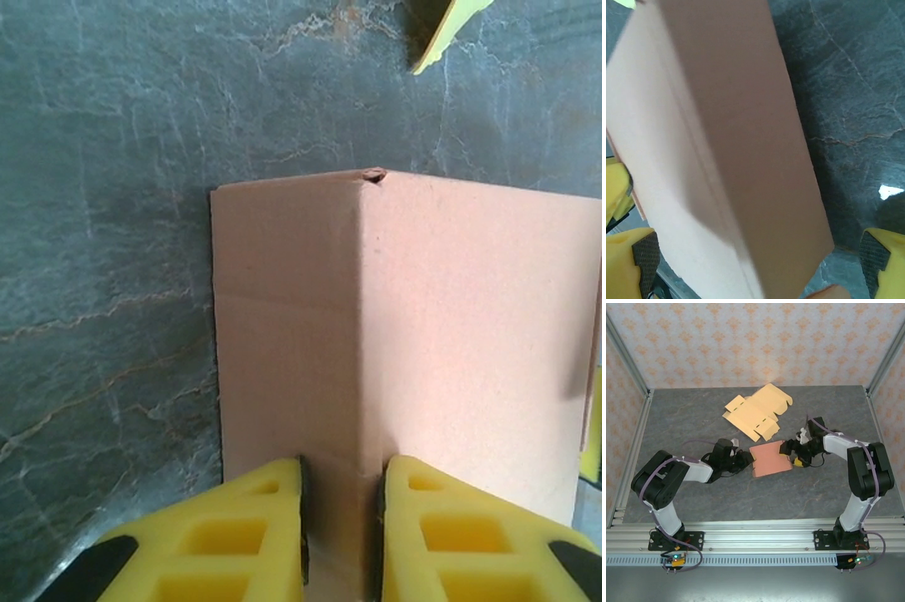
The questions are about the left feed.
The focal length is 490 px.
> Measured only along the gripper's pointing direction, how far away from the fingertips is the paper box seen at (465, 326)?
2.6 centimeters
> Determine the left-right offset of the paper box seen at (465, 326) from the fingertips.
Right 2.7 centimeters
